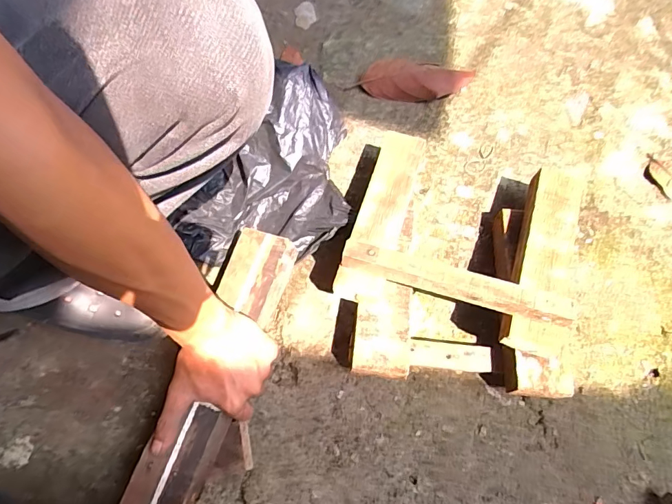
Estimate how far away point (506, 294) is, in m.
0.442
